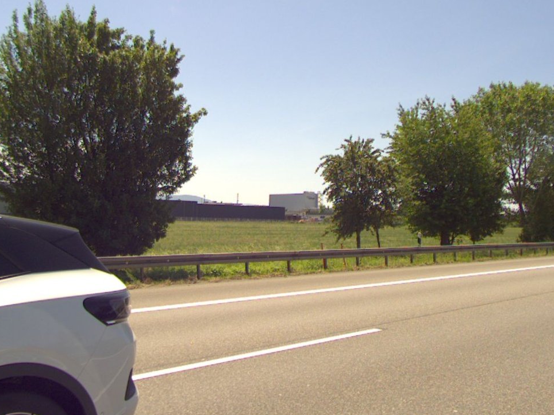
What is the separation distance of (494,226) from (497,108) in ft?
53.7

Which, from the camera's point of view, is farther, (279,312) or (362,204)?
(362,204)

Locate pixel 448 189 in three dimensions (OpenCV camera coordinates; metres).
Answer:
(10.55, -1.06, 37.26)

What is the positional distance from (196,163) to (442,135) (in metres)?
21.4

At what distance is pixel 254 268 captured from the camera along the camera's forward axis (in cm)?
2066

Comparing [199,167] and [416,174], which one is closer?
[199,167]

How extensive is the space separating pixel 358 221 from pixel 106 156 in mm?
18101

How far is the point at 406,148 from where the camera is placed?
1489 inches

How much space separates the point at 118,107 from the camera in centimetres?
1868

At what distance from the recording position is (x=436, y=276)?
18.2 metres

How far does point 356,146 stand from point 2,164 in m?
21.5

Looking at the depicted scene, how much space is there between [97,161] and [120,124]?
154 cm

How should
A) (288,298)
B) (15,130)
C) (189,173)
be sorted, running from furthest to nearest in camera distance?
(189,173), (15,130), (288,298)

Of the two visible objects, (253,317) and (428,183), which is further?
(428,183)

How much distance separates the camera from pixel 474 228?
44.4 meters

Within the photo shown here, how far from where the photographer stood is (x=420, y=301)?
466 inches

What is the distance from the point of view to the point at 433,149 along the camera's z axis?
38.8 m

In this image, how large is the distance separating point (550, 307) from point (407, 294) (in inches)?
109

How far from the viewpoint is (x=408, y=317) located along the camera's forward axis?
9634 mm

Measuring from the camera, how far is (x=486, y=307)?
11.0 meters

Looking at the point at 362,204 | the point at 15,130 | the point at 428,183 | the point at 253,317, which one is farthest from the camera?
the point at 428,183

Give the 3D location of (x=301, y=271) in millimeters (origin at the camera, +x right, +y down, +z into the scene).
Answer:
(736, 2012, 18587)

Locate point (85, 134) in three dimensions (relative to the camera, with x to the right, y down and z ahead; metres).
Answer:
(-6.54, -2.43, 18.91)
